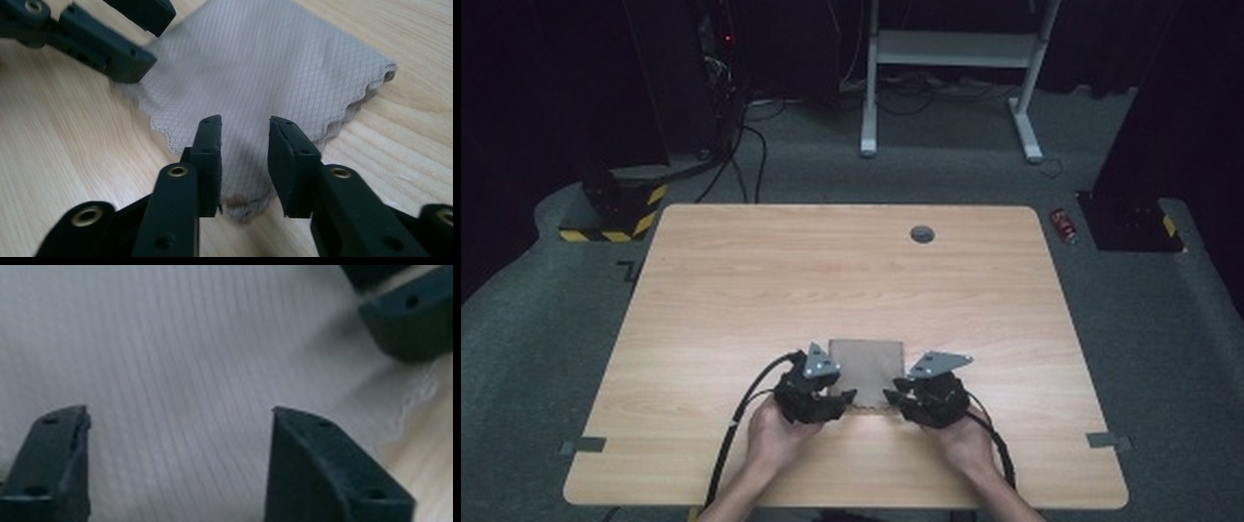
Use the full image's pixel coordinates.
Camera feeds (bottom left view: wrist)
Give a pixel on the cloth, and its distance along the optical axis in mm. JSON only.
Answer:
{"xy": [146, 372], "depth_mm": 141}

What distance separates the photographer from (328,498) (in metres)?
0.077

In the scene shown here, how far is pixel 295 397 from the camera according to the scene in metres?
0.143

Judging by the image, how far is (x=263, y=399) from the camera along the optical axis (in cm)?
14.0

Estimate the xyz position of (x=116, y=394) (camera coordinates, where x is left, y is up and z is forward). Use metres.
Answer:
(0.028, 0.000, 0.136)

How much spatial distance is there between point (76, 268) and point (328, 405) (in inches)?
3.05

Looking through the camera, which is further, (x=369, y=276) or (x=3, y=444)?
(x=369, y=276)

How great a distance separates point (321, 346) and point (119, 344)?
0.055 meters

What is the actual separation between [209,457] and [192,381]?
21mm

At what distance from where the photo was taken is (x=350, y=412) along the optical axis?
14.7 cm

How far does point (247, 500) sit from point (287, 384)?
0.032m

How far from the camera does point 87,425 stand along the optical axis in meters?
0.090

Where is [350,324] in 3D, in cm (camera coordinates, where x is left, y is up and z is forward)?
(-3.4, 1.9, 16.6)

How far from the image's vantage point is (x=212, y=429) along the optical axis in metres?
0.138

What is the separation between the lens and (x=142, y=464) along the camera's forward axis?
131mm

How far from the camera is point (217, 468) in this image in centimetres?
13.5

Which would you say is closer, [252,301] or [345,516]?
[345,516]

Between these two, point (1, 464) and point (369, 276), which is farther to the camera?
point (369, 276)
